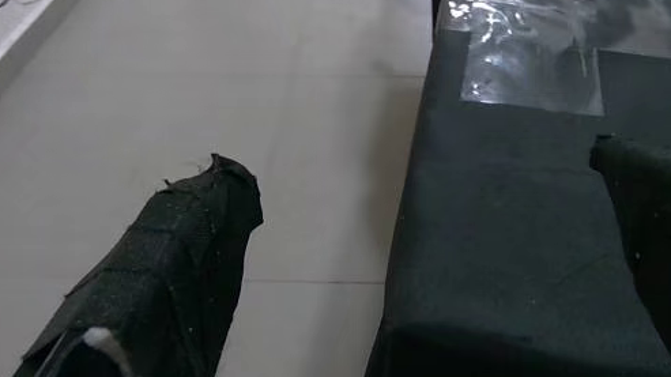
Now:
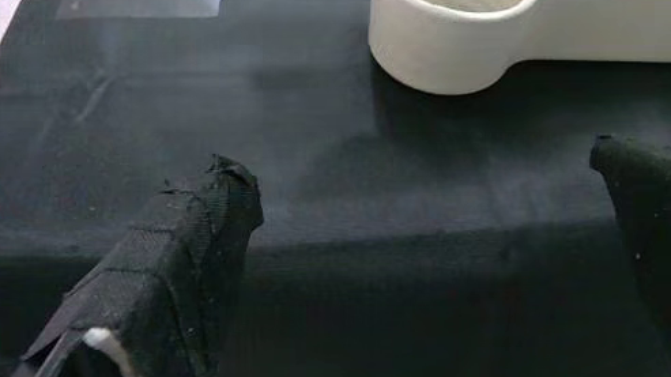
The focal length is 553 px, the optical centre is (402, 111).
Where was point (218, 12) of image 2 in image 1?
[602, 112]
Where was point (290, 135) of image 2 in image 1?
out of view
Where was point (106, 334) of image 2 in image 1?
on the gripper
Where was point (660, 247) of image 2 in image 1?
on the gripper
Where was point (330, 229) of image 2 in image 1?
out of view
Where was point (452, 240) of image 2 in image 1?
out of view
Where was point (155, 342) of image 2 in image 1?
on the gripper
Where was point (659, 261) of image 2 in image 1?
on the gripper
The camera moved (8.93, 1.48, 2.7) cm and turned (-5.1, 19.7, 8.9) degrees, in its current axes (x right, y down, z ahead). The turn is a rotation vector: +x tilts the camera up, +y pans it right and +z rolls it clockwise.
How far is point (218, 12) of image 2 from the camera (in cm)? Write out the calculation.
Same point in image 1: (602, 112)
Lens distortion: small
Without the rotation = (602, 112) rotated by (5.1, -19.7, -8.9) degrees = (399, 49)
Shift in x = 399 − 218 = 181 px
Pixels from centre = 399 − 402 = -3 px
Depth = (focal length × move right − pixels from centre × move ahead) / shift = (553 × 8.93 − (-3) × 2.7) / 181 = (4938.29 − (-8.1)) / 181 = 4946.39 / 181 = 27.3 cm
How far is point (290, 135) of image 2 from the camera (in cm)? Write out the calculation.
Same point in image 1: out of view, so can't triangulate
Estimated depth ≈ 23.1 cm
